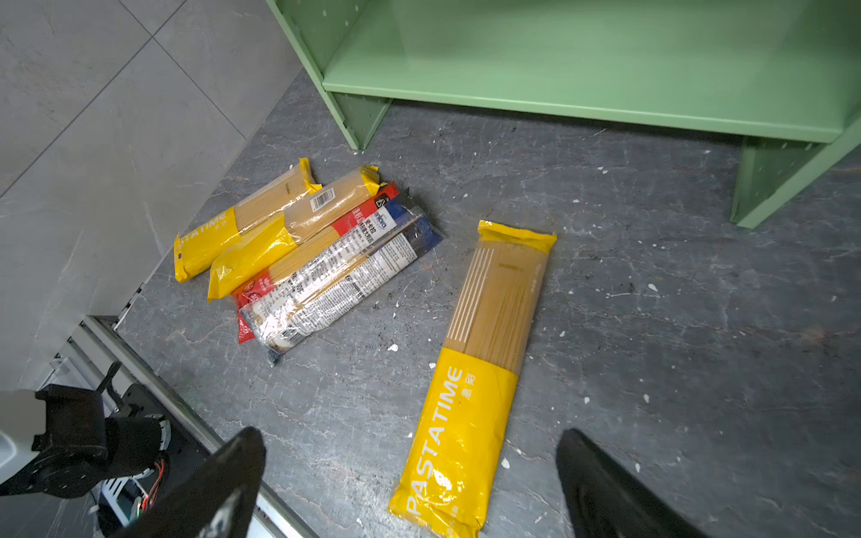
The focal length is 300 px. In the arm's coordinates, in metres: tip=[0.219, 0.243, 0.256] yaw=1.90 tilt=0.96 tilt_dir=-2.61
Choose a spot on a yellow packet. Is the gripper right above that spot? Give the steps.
Yellow packet: pixel (441, 497)
Where the gripper would land: (472, 432)
Gap right in the image: about -0.032 m
Gap up in the image: about -0.048 m
Image right, in the arm's axes = (cos(yaw), sin(yaw)) = (cos(1.90), sin(1.90)) = (-0.323, 0.946)
Image up, in the arm's axes = (-sin(yaw), cos(yaw)) = (-0.946, -0.323)
Move = gap right * image right + gap up * image up = -0.032 * (-0.323, 0.946) + (-0.048) * (-0.946, -0.323) = (0.056, -0.015) m
Target = tip + move = (0.219, 0.243) + (0.056, -0.015) = (0.275, 0.228) m
Distance to move = sqrt(0.056^2 + (-0.015)^2) = 0.058 m
Lined up (within 0.02 m)? 0.058 >= 0.02, so no
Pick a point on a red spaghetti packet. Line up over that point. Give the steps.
Red spaghetti packet: pixel (258, 286)
Where the gripper would land: (472, 432)
Gap right in the image: about -0.274 m
Gap up in the image: about 0.172 m
Image right, in the arm's axes = (cos(yaw), sin(yaw)) = (cos(1.90), sin(1.90)) = (-0.323, 0.946)
Image up, in the arm's axes = (-sin(yaw), cos(yaw)) = (-0.946, -0.323)
Move = gap right * image right + gap up * image up = -0.274 * (-0.323, 0.946) + 0.172 * (-0.946, -0.323) = (-0.074, -0.315) m
Target = tip + move = (0.219, 0.243) + (-0.074, -0.315) = (0.145, -0.072) m
Distance to move = sqrt((-0.074)^2 + (-0.315)^2) = 0.324 m
Lined up before moving (within 0.02 m)? 0.324 >= 0.02, so no
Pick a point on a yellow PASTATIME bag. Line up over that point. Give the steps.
Yellow PASTATIME bag: pixel (270, 241)
Where the gripper would land: (472, 432)
Gap right in the image: about -0.265 m
Gap up in the image: about 0.234 m
Image right, in the arm's axes = (cos(yaw), sin(yaw)) = (cos(1.90), sin(1.90)) = (-0.323, 0.946)
Image up, in the arm's axes = (-sin(yaw), cos(yaw)) = (-0.946, -0.323)
Move = gap right * image right + gap up * image up = -0.265 * (-0.323, 0.946) + 0.234 * (-0.946, -0.323) = (-0.136, -0.326) m
Target = tip + move = (0.219, 0.243) + (-0.136, -0.326) = (0.083, -0.083) m
Distance to move = sqrt((-0.136)^2 + (-0.326)^2) = 0.353 m
Lined up before moving (within 0.02 m)? 0.353 >= 0.02, so no
